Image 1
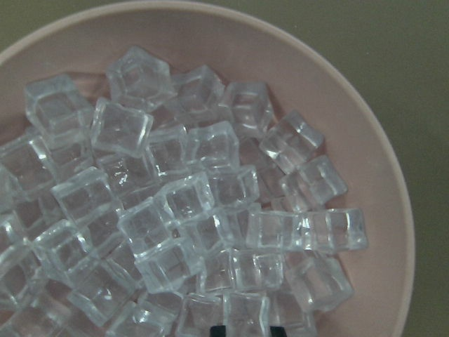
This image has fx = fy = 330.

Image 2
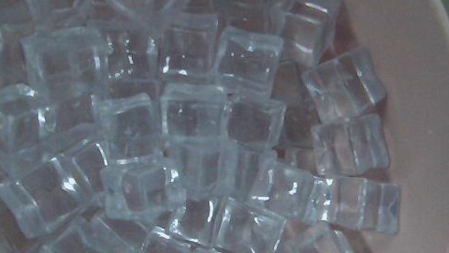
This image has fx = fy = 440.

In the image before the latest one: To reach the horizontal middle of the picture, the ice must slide left.
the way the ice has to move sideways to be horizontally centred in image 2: left.
